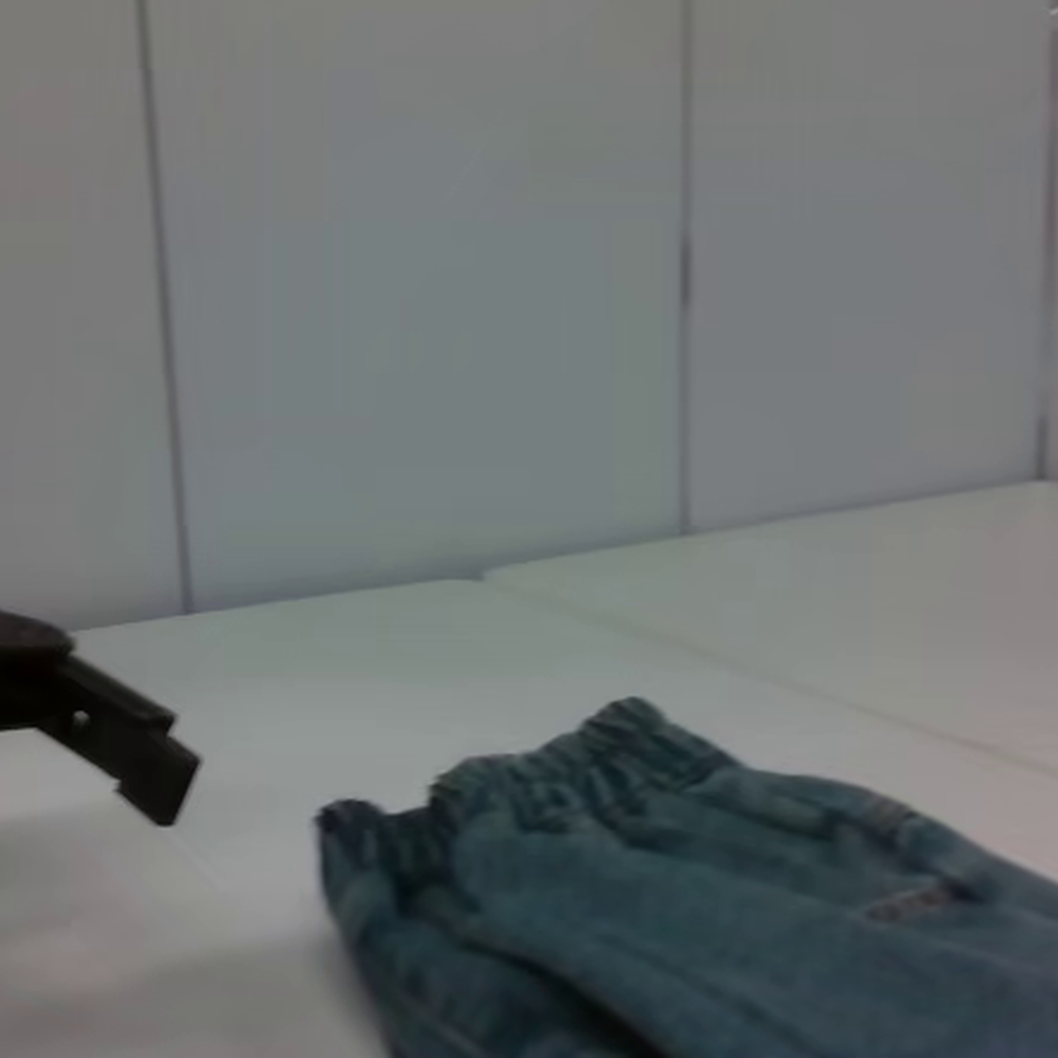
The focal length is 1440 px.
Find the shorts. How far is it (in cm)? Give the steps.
Pixel: (735, 916)
Edges: (322, 877), (1047, 877)
Size in pixels = 1047 - 322 = 725 px
Physical size ≈ 22.9 cm
Depth = focal length · physical size / size in pixels = 1440 · 22.9 / 725 = 45.5 cm
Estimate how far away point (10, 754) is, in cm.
63.6
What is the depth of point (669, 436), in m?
1.025
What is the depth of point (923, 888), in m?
0.444
